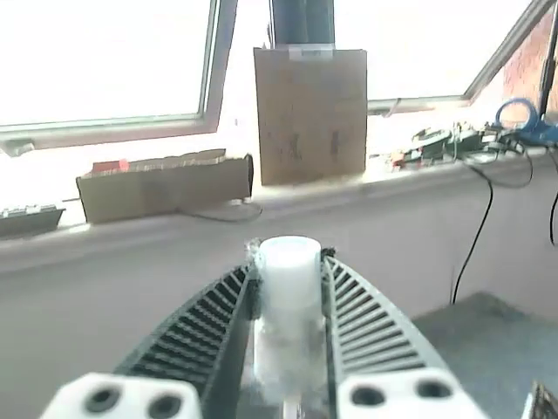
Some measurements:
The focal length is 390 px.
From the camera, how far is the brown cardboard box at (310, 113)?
59.4 centimeters

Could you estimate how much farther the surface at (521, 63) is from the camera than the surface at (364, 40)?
49.2 centimeters

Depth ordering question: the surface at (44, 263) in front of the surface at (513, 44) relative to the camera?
yes

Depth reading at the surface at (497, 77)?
157.2 centimeters

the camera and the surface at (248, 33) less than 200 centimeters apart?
yes

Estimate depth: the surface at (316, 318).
13.0 centimeters

